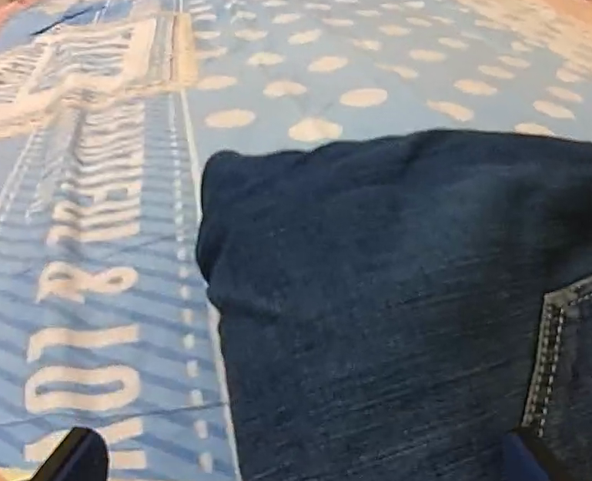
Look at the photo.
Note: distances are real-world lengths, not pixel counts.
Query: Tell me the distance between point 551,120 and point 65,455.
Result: Close to 34.3 centimeters.
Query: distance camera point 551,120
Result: Approximately 29.7 centimeters.
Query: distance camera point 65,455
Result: I'd estimate 8.7 centimeters.
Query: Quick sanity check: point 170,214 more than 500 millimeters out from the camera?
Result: No.
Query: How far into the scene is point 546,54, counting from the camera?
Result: I'd say 42.5 centimeters.
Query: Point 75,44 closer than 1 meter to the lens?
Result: Yes.
